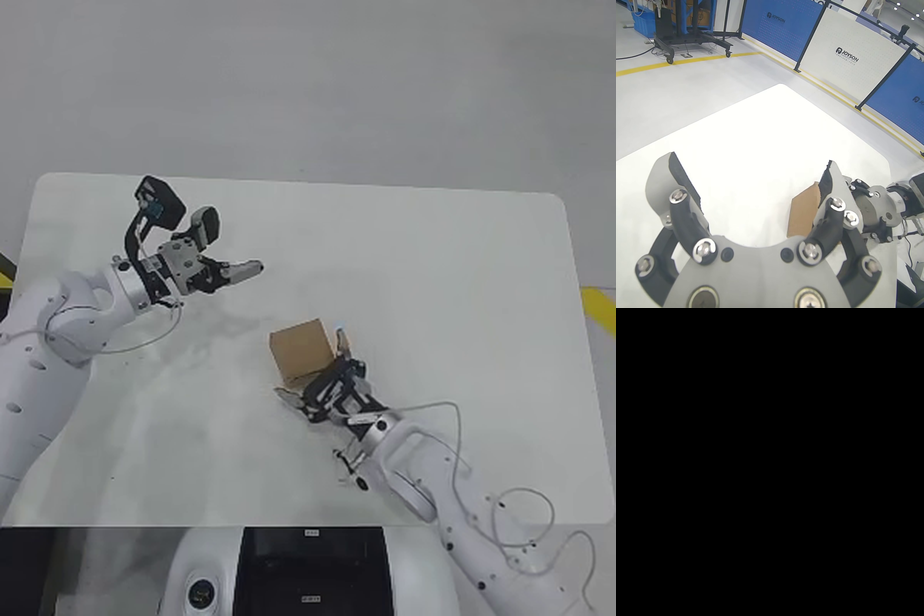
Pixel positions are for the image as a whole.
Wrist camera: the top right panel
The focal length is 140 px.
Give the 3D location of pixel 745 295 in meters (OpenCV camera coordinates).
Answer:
(-0.009, 0.053, 0.048)

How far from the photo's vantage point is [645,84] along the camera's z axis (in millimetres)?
1210

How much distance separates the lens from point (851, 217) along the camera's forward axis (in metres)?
0.078

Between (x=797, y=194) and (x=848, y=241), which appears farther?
(x=797, y=194)

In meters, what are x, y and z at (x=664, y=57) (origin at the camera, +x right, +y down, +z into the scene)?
(-1.316, -1.214, 1.590)

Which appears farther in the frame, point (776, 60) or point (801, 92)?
point (776, 60)

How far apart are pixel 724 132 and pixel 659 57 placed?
2.081m

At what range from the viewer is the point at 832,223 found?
2.82 inches

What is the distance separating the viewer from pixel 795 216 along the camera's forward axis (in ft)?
0.849

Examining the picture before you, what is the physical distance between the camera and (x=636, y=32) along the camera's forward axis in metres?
1.782

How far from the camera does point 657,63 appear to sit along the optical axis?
1480 millimetres

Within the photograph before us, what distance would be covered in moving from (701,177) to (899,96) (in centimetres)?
320.2

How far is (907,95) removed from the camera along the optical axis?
7.376ft

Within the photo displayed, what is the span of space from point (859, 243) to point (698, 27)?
3374 mm

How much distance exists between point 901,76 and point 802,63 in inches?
65.02

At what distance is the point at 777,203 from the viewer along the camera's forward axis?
0.290 meters

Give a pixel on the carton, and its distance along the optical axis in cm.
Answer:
(802,213), 24.2 cm

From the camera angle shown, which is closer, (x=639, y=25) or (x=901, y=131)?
(x=639, y=25)
